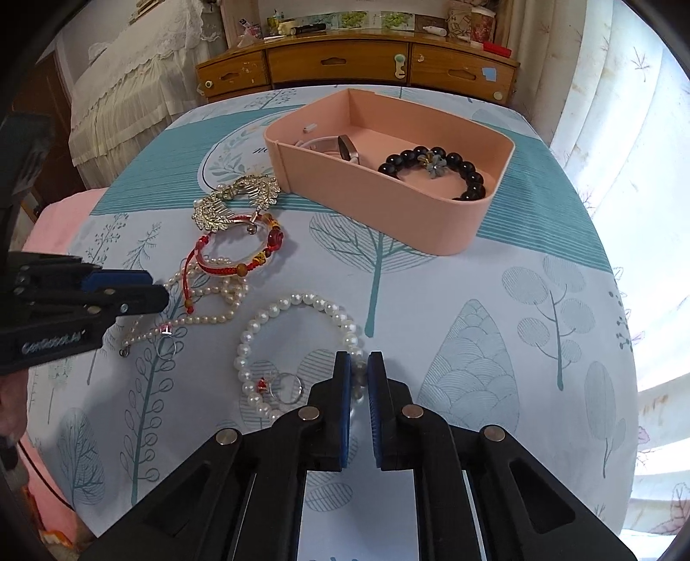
Find the distance between point (578, 300) and the camera.

~142 mm

Find the distance between point (432, 238) and the camera.

~150 mm

Find the distance between point (131, 362) and the camera.

~132 mm

Find the distance between point (406, 227) and the camera.

~154 mm

Find the distance between point (379, 326) and the camera.

~141 mm

Find the distance between point (305, 499) and the camera.

~98 mm

Estimate the distance from the camera to point (284, 257).

~165 mm

